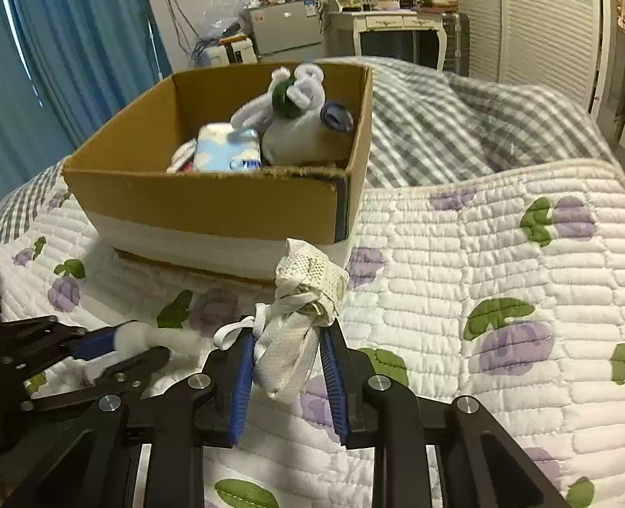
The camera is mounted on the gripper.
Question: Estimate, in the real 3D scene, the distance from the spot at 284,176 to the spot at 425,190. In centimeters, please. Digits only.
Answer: 18.0

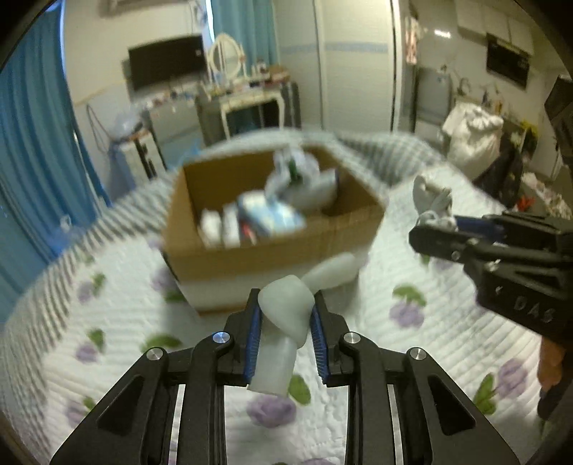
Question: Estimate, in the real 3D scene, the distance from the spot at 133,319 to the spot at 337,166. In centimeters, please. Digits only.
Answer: 33.9

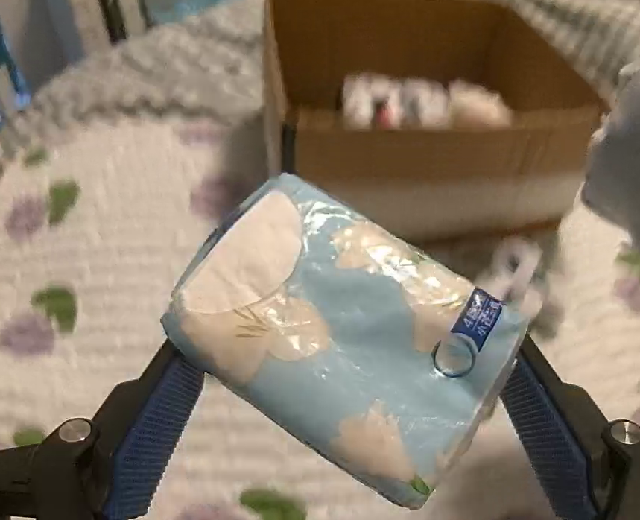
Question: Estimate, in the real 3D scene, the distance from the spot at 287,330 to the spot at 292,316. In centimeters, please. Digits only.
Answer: 0.3

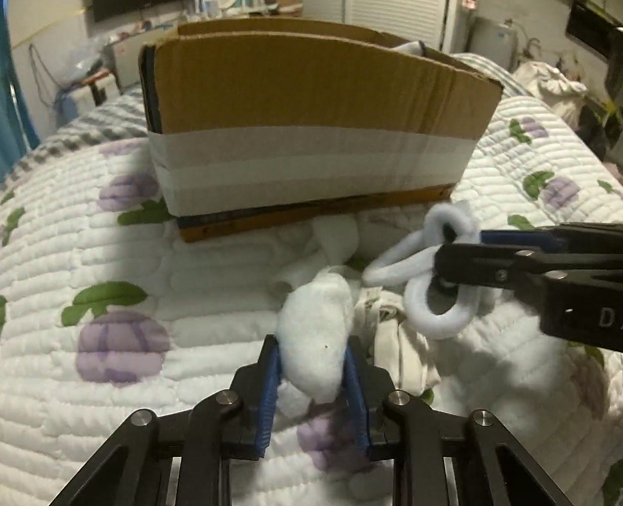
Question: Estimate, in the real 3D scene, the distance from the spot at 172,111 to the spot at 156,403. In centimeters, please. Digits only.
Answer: 11.9

